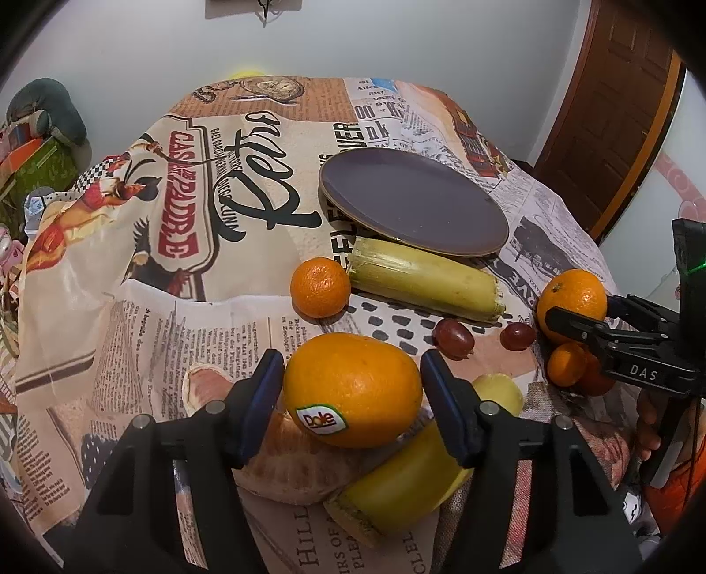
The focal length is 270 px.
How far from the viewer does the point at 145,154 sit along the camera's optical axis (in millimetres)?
222

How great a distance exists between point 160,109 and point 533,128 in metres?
2.418

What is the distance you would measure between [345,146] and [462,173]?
16.0 cm

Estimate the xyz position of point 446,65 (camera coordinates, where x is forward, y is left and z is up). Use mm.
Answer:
(1038, -494, 1176)

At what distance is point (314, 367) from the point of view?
0.101m

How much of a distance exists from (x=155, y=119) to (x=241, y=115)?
1.036 metres

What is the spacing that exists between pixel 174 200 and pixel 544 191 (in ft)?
1.654

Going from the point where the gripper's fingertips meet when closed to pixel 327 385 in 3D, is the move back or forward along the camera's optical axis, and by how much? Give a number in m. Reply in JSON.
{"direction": "back", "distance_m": 0.035}

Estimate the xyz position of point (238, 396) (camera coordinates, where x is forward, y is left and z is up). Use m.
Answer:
(0.079, 0.038, -0.037)

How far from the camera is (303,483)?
90 millimetres

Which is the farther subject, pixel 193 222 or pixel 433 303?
pixel 193 222

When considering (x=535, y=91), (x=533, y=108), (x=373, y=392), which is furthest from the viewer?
(x=533, y=108)

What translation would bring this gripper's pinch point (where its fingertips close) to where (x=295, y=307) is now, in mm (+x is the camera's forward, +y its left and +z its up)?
(40, 37, 20)

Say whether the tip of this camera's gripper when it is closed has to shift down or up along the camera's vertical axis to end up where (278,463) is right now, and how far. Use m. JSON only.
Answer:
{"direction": "down", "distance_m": 0.042}

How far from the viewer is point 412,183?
278 millimetres

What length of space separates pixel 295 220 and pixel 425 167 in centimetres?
18.0

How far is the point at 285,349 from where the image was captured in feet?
0.497

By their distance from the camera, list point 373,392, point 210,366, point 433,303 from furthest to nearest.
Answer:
point 433,303 > point 210,366 > point 373,392

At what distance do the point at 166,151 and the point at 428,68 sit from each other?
4.577ft

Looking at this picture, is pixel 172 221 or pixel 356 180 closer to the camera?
pixel 172 221

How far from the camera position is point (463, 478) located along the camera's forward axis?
0.091m

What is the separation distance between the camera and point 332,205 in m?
0.239

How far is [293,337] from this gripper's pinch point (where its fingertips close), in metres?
0.045

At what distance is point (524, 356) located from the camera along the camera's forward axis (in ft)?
0.534

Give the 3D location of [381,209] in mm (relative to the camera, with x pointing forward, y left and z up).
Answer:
(237, -24, 67)

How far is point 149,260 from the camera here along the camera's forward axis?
6.12 inches

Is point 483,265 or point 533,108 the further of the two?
point 533,108
